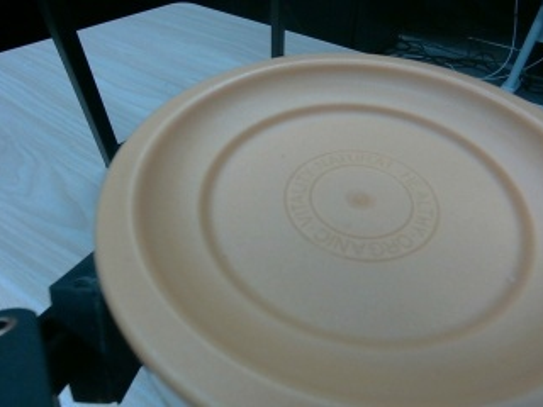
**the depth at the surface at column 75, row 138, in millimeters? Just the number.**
305

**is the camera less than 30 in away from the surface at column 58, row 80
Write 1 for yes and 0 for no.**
1

